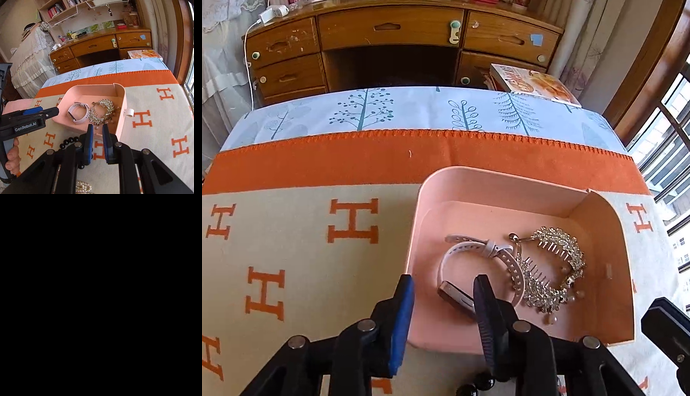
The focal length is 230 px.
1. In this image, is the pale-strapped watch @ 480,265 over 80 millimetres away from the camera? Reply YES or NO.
YES
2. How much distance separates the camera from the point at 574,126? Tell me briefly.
The depth of the point at 574,126 is 322 millimetres.
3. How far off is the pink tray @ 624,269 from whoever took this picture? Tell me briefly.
The distance between the lens and the pink tray @ 624,269 is 147 millimetres.
